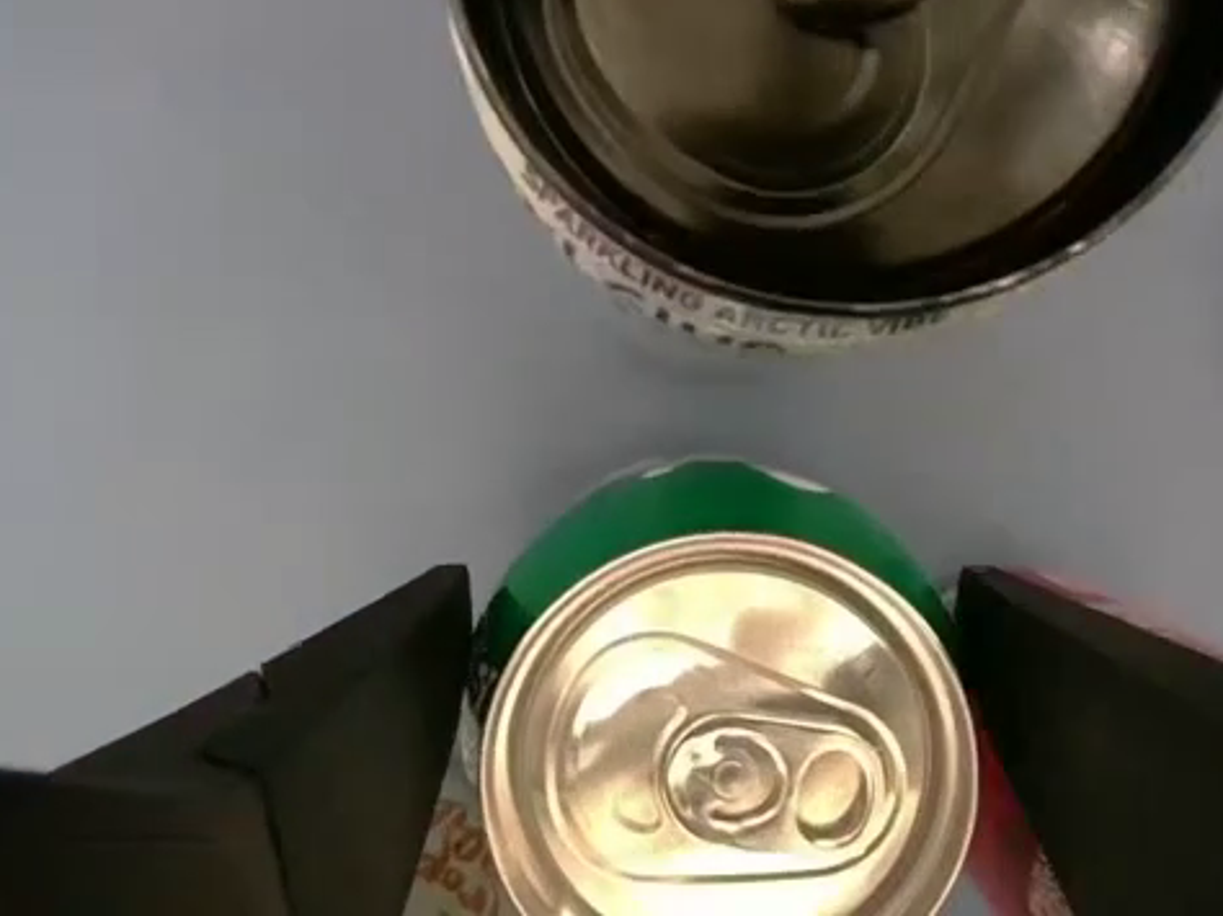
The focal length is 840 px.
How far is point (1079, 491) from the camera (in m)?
0.210
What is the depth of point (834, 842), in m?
0.089
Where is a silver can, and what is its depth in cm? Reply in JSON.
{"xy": [731, 739], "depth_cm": 8.8}
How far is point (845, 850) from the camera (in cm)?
8.9
